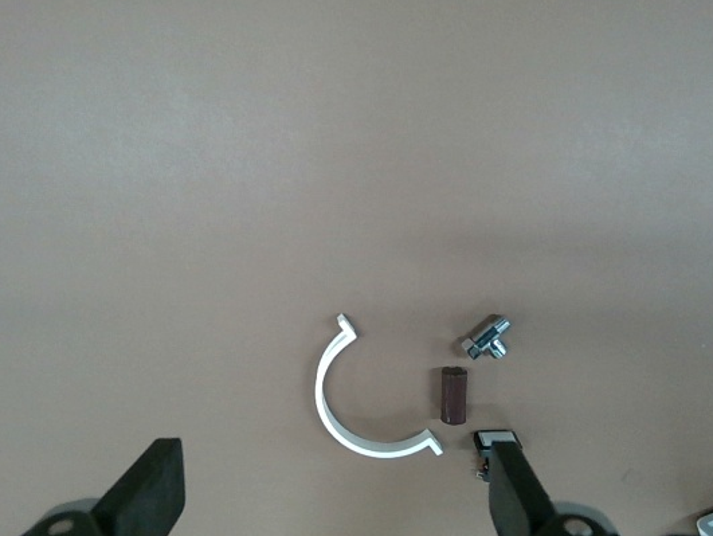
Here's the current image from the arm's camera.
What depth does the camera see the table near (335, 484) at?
~627 millimetres
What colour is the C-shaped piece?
White
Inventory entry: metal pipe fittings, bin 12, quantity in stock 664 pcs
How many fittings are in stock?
664 pcs
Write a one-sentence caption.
A few small objects, including a curved strip and a shiny metal fitting, lie on a plain surface near a robot gripper.
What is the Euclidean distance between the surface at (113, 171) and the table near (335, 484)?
~439 millimetres
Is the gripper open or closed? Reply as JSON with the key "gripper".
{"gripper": "open"}
